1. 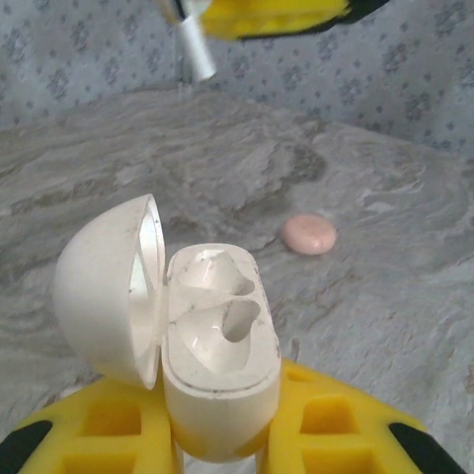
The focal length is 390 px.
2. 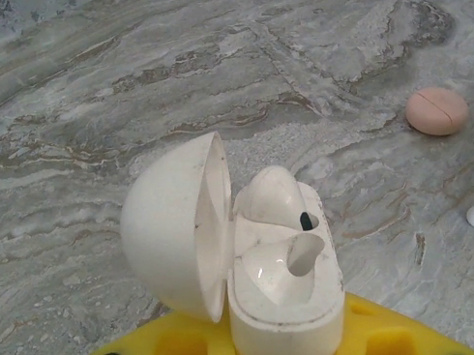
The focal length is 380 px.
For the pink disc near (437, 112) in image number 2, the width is 0.049 meters.
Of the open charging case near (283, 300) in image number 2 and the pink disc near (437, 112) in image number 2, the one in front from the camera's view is the open charging case.
